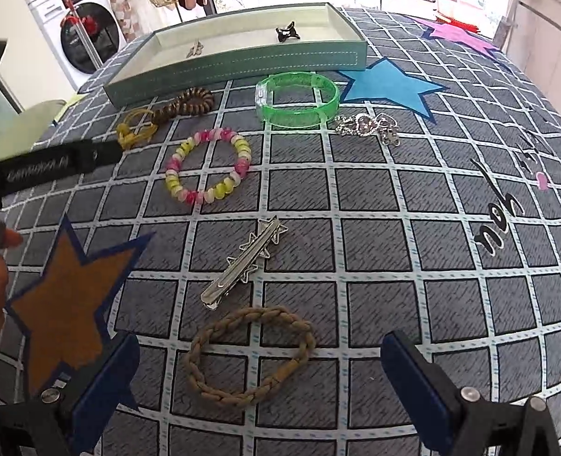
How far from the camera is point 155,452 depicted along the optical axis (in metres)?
0.099

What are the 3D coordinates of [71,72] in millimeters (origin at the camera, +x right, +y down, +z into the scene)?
(-1073, -866, 1049)

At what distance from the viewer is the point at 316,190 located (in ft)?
0.578

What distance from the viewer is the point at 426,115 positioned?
0.216 metres

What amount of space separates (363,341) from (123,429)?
0.434 ft

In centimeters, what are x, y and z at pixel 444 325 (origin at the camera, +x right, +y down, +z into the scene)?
(8.5, 4.7, 12.3)

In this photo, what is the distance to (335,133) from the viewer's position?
0.680ft

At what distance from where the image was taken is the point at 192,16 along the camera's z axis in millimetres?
1506

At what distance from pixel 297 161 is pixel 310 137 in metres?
0.028

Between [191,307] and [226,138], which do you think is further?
[226,138]

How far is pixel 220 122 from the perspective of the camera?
0.228m

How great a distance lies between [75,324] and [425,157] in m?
0.264

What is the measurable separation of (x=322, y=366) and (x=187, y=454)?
3.13 inches

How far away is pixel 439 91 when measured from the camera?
0.240 metres

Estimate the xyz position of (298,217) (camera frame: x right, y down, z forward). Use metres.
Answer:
(0.010, -0.006, 0.167)

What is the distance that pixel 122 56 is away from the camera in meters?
0.406

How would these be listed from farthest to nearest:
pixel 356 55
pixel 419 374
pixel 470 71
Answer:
pixel 470 71, pixel 356 55, pixel 419 374

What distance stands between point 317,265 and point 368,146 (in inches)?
4.02

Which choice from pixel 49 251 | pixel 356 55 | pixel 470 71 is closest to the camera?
pixel 49 251

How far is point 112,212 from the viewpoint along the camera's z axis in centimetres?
18.5

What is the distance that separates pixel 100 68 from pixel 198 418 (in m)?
0.561

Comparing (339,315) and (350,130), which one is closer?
(339,315)

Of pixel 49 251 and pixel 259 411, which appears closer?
pixel 259 411
